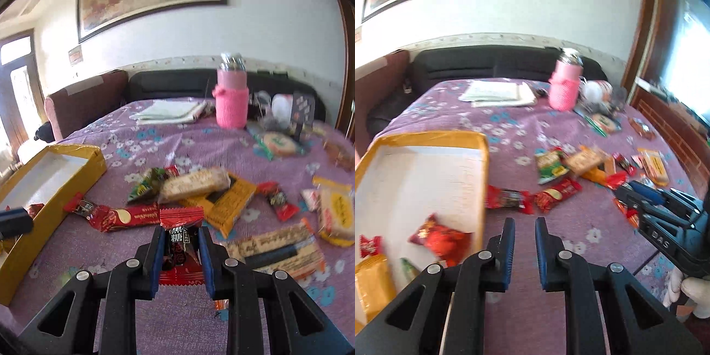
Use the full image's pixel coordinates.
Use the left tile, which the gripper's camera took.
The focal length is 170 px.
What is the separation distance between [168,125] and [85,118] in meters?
1.279

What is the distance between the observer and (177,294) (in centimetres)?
12.6

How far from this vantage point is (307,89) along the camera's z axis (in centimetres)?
94.1

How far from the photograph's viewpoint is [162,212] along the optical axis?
0.133 meters

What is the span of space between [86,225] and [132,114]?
44.5cm

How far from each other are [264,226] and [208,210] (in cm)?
7.2

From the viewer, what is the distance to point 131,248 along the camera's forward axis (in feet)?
0.550

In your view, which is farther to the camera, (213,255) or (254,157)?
(254,157)

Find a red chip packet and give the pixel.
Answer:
[121,217]

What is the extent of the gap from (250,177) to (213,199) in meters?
0.089

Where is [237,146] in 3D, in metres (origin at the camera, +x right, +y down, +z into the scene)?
(0.112, -0.059, 0.300)

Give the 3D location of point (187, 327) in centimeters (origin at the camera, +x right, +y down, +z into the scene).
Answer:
(0.7, 12.6, 10.0)

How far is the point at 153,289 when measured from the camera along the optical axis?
63 mm

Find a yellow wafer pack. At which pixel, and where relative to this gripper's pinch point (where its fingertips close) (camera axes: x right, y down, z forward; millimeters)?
(226, 202), offset (54, -16, 59)

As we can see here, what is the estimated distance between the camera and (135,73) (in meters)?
1.594

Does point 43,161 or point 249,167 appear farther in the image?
point 43,161

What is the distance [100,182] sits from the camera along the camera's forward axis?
0.263 meters

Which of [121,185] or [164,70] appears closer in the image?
[121,185]

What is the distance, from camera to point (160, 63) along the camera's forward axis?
4.763 feet
